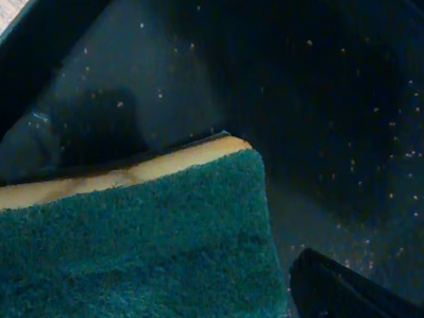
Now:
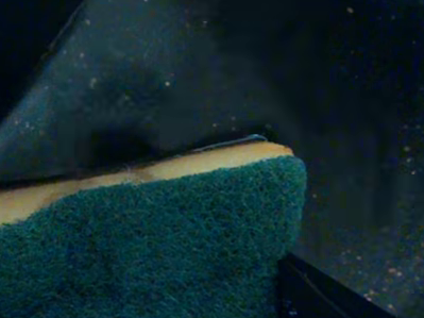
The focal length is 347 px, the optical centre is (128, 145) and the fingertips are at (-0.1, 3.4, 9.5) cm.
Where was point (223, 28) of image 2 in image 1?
[206, 52]
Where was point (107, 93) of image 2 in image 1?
[103, 104]
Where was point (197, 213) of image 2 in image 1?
[177, 205]
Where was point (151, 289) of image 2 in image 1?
[142, 265]
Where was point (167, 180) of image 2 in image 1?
[151, 181]
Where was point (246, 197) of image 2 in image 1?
[214, 189]
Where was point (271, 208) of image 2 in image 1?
[236, 195]
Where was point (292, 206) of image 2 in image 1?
[254, 191]
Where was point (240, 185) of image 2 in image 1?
[209, 180]
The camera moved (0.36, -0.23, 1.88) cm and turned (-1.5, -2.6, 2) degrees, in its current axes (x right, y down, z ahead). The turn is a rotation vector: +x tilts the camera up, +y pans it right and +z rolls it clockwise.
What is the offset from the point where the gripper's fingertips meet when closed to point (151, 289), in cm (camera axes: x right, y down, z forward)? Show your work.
Same point in image 1: (142, 265)
Lens distortion: small
Corrected for the turn = (142, 265) rotated by (1.5, 2.6, -2) degrees = (162, 254)
Shift in y = 254 − 289 = -35 px
Pixels from centre = 254 − 145 = 109 px
Depth = (focal length × move down − pixels from centre × move ahead) / shift = (347 × (-0.23) − 109 × 1.88) / (-35) = (-79.81 − 204.92) / (-35) = -284.73 / (-35) = 8.1 cm
Right of the camera = (x − centre x) × depth / focal length = (151 − 128) × 8.1 / 347 = 0.5 cm
Down from the camera = (y − centre y) × depth / focal length = (289 − 145) × 8.1 / 347 = 3.4 cm
From the fingertips = (right, down, depth) − fingertips = (0.5, 3.4, 8.1) − (-0.1, 3.4, 9.5) = (0.6, 0.0, -1.4) cm
Between the fingers? yes
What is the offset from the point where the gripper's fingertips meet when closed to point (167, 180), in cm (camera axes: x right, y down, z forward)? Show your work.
Same point in image 1: (151, 181)
Lens distortion: small
Corrected for the turn = (151, 181) rotated by (1.5, 2.6, -2) degrees = (168, 171)
Shift in y = 171 − 180 = -9 px, too small to triangulate
Depth ≈ 7.6 cm
Right of the camera = (x − centre x) × depth / focal length = (167 − 128) × 7.6 / 347 = 0.9 cm
Down from the camera = (y − centre y) × depth / focal length = (180 − 145) × 7.6 / 347 = 0.8 cm
From the fingertips = (right, down, depth) − fingertips = (0.9, 0.8, 7.6) − (-0.1, 3.4, 9.5) = (1.0, -2.6, -1.9) cm
Between the fingers? no
